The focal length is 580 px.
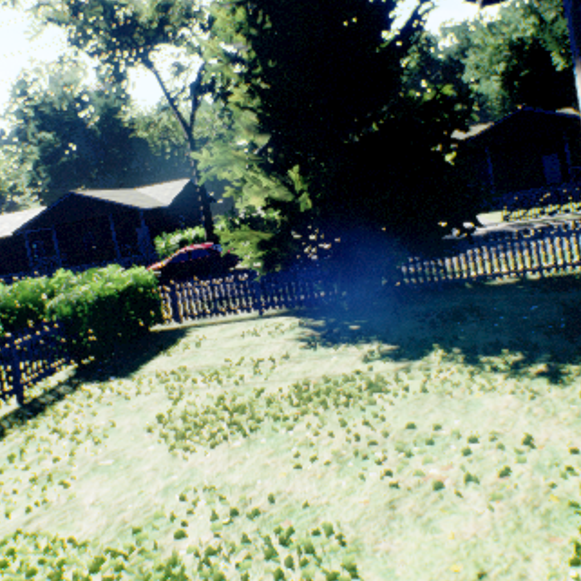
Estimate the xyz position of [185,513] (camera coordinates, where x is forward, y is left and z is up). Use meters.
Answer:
(6.32, 1.12, -2.27)

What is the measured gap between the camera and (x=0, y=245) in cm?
5038

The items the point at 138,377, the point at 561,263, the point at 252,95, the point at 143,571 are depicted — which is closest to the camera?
the point at 143,571

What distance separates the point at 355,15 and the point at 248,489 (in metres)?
10.3

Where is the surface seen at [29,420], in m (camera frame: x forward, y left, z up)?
(10.17, 4.55, -2.20)

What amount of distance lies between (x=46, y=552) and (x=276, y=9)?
11463mm

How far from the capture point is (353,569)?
499 centimetres

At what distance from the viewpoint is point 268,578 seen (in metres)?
5.07

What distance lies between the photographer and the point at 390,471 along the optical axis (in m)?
6.40

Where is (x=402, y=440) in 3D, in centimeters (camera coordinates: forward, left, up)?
(707, -128, -169)

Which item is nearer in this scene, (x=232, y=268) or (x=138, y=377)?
(x=138, y=377)

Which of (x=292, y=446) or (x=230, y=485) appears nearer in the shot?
(x=230, y=485)

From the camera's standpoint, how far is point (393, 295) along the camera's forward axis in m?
13.7

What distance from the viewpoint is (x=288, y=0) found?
1249 centimetres

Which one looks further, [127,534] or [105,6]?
[105,6]

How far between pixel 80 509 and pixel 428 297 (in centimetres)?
1049

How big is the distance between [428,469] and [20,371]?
344 inches

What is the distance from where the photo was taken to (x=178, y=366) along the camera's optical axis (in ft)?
40.8

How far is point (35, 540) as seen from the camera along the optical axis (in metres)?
6.24

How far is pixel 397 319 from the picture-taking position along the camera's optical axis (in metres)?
13.3

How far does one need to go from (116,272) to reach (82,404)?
253 inches

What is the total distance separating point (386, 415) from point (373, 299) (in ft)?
27.2

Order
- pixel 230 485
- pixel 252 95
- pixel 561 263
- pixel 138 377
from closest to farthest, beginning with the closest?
1. pixel 230 485
2. pixel 138 377
3. pixel 252 95
4. pixel 561 263
